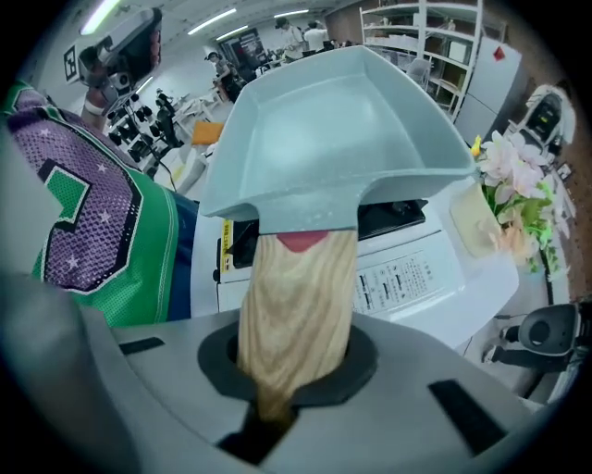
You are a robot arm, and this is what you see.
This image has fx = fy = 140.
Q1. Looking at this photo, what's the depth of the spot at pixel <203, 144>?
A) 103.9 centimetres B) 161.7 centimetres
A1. B

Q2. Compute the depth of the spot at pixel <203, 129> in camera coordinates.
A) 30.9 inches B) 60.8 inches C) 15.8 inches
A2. B

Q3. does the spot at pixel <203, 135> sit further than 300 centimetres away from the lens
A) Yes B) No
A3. B

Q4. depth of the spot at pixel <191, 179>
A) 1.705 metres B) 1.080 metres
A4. A

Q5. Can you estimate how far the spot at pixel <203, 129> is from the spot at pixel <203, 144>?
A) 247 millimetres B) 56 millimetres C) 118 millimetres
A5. A

